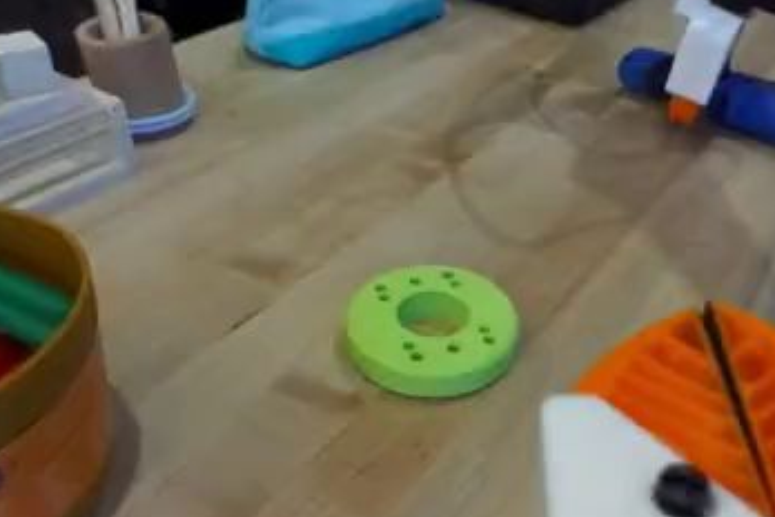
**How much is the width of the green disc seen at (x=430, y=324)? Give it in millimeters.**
About 86 mm across.

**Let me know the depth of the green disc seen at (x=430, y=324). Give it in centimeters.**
I'd say 43.2 cm.

